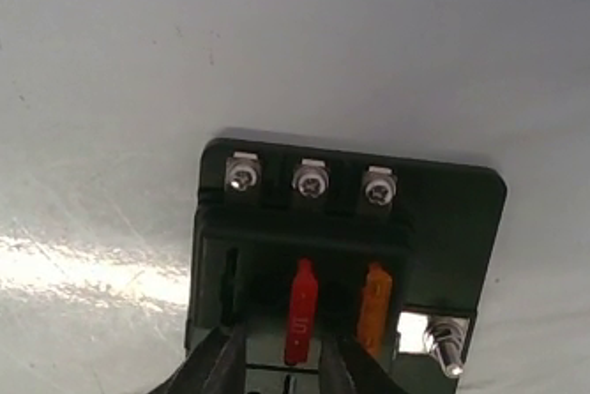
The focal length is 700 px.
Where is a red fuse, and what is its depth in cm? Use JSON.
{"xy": [302, 292], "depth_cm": 14.8}
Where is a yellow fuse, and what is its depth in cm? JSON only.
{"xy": [378, 283], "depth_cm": 14.9}
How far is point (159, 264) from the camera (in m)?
0.167
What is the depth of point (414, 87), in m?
0.150
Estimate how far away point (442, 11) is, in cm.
14.3
